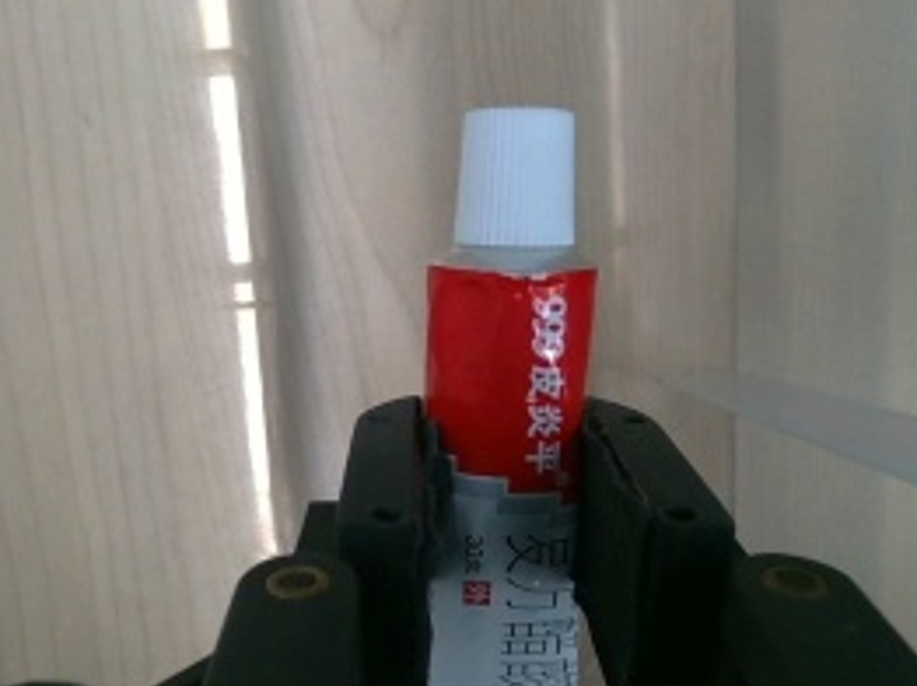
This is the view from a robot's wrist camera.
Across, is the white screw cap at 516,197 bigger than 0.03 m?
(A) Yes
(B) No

B

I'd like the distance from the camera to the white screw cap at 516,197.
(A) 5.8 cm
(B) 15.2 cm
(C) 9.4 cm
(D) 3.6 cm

C

